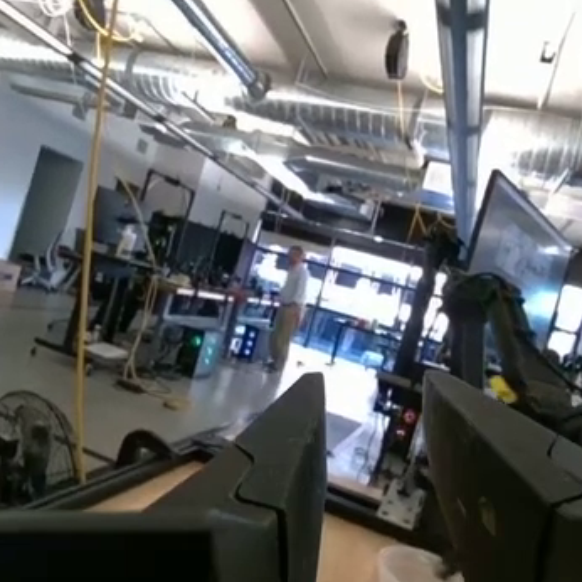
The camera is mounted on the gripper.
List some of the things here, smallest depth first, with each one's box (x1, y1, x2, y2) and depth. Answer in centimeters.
1. large black monitor: [466, 170, 572, 348]; 141.6 cm
2. standing desk: [32, 247, 151, 357]; 460.8 cm
3. large black monitor: [93, 187, 136, 246]; 463.0 cm
4. computer tower: [175, 325, 222, 378]; 509.5 cm
5. silver air duct: [180, 123, 419, 197]; 534.0 cm
6. computer tower: [230, 325, 261, 362]; 550.5 cm

